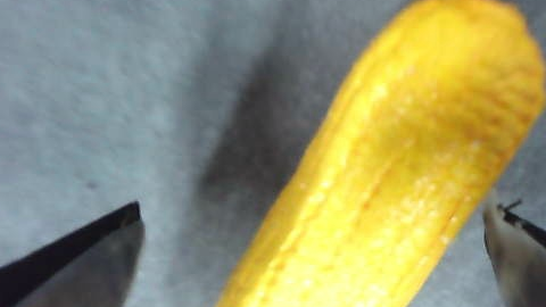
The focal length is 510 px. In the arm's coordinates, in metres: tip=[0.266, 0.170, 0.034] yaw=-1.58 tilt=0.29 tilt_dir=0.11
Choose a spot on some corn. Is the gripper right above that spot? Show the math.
Corn: pixel (383, 210)
Spot straight below the gripper: (322, 240)
Error right in the picture: about 0.014 m
Error up in the picture: about 0.010 m
Picture right, in the arm's axes = (cos(yaw), sin(yaw)) = (cos(-1.58), sin(-1.58)) = (-0.009, -1.000)
Picture up, in the arm's axes = (-sin(yaw), cos(yaw)) = (1.000, -0.009)
Move = error right * picture right + error up * picture up = 0.014 * (-0.009, -1.000) + 0.010 * (1.000, -0.009) = (0.010, -0.014) m
Goal = tip + move = (0.266, 0.170) + (0.010, -0.014) = (0.276, 0.156) m
Length of the move = sqrt(0.010^2 + (-0.014)^2) = 0.017 m
Lined up (within 0.02 m)? 0.017 < 0.02, so yes
